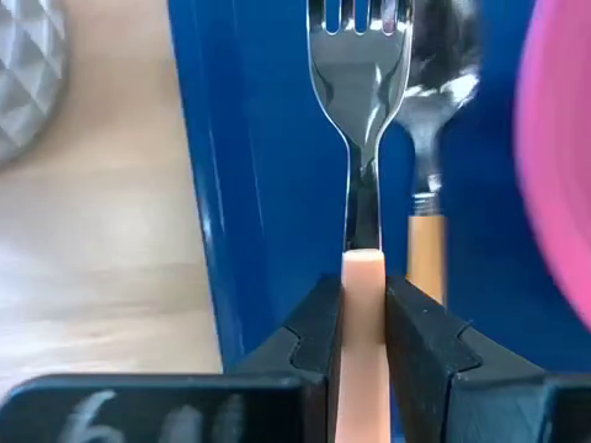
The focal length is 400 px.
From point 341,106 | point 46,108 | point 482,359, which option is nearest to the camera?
point 482,359

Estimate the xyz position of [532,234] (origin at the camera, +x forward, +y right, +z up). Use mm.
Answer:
(178, 112, -6)

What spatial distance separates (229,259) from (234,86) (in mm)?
74

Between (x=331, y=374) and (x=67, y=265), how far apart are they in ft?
0.586

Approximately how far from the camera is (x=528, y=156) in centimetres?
13.6

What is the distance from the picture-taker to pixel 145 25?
180 millimetres

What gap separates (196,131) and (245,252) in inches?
2.17

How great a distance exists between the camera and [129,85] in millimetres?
184

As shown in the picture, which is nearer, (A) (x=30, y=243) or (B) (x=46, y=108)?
(B) (x=46, y=108)

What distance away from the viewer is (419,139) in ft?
0.559

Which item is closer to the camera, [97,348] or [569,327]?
[569,327]

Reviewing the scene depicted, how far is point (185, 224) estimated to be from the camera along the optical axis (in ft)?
0.630

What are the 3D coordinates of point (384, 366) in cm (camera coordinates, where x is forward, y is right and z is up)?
(9.7, 2.2, -3.6)

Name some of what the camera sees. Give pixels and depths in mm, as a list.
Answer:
- fork [356,74]: 89 mm
- spoon [427,185]: 171 mm

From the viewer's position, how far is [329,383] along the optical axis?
0.062 metres

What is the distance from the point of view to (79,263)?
0.653 ft

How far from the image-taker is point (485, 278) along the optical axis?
184 mm

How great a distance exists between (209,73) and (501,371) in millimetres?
150
